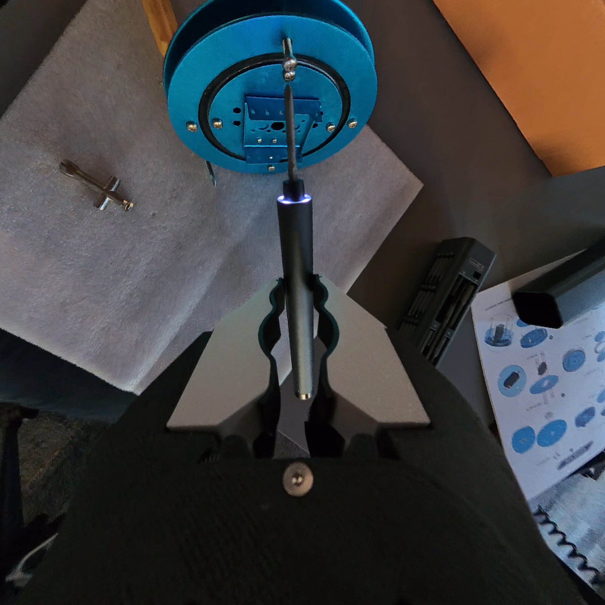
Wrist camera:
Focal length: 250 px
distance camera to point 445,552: 0.041 meters
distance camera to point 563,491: 1.492 meters
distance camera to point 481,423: 0.064 meters
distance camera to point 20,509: 0.732 meters
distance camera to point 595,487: 1.543 meters
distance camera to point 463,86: 0.247 meters
